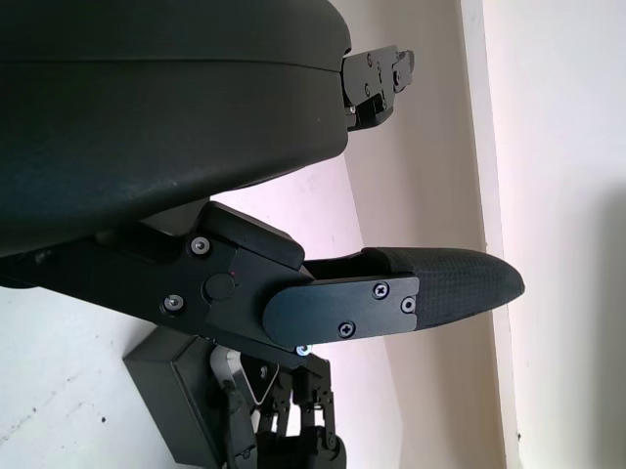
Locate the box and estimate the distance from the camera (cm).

176,400, 19 cm

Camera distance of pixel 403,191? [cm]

Pixel 403,191 sits about 47 cm away.

